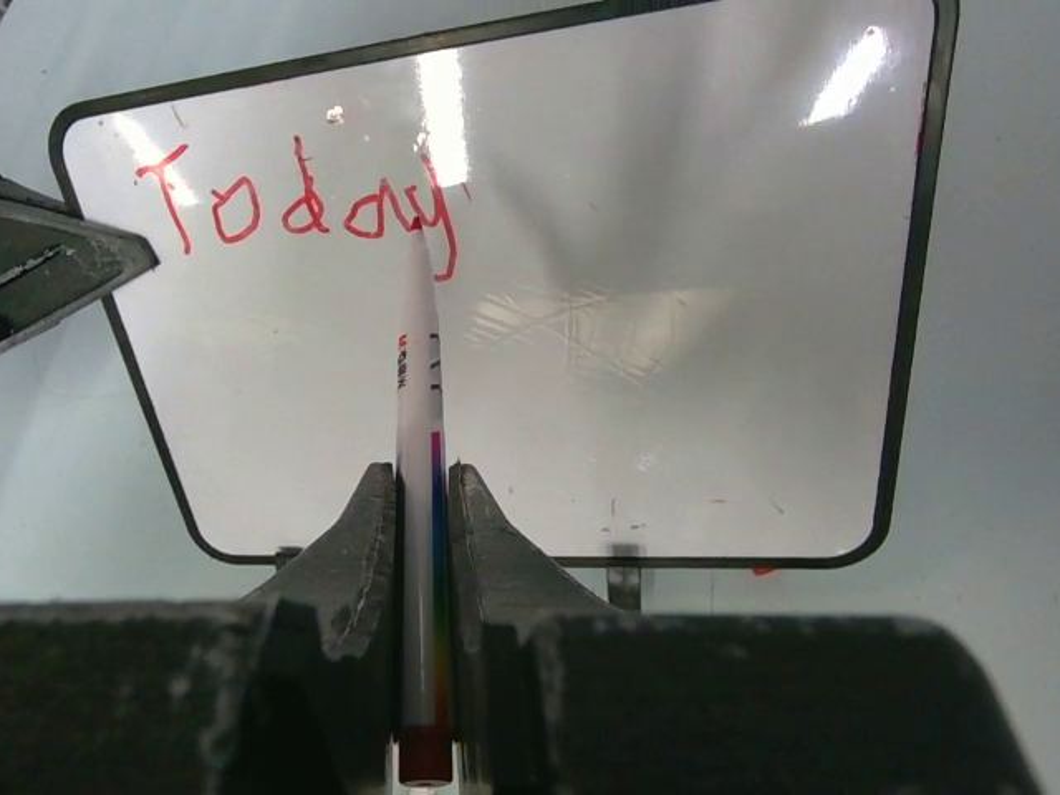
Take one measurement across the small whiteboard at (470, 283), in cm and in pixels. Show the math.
Actual span ≈ 28.4 cm
Opposite edges: (133, 283), (920, 283)
Span in pixels = 920 - 133 = 787 px
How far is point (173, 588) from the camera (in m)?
0.383
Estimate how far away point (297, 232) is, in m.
0.266
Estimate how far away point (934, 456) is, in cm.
29.5
